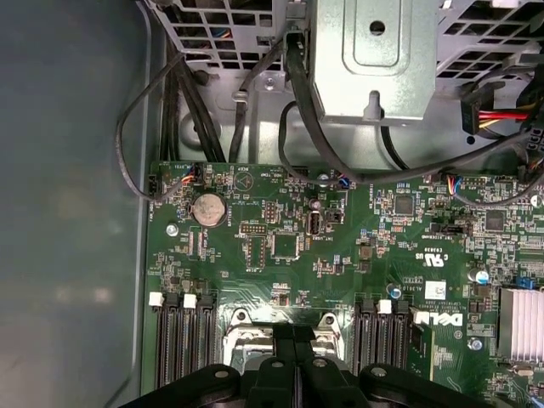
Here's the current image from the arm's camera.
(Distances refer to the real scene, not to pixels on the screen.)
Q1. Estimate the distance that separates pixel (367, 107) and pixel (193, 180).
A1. About 11.1 centimetres apart.

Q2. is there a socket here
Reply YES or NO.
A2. YES

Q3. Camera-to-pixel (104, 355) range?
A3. The depth is 17.3 centimetres.

